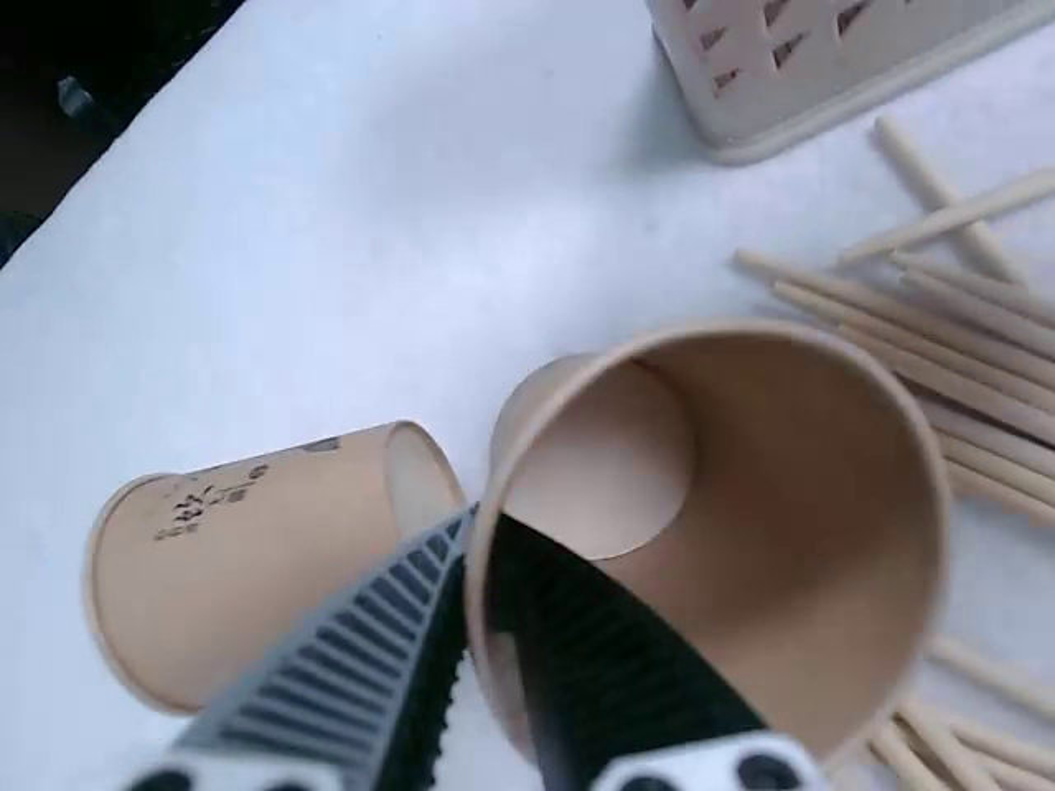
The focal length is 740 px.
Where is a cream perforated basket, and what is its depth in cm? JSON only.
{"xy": [770, 73], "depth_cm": 19.4}
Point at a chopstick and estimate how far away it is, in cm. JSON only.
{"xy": [940, 193], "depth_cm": 18.6}
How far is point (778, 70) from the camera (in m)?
0.193
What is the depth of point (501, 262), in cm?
24.3
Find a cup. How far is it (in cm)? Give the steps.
Position in the image: (210, 559)
Edge pixels: (99, 644), (386, 425)
Span in the image = sqrt((386 - 99)^2 + (644 - 425)^2) = 361 px
Real span ≈ 9.0 cm
Depth = focal length * real span / span in the image = 740 * 9.0 / 361 = 18.4 cm
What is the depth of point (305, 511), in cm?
18.8
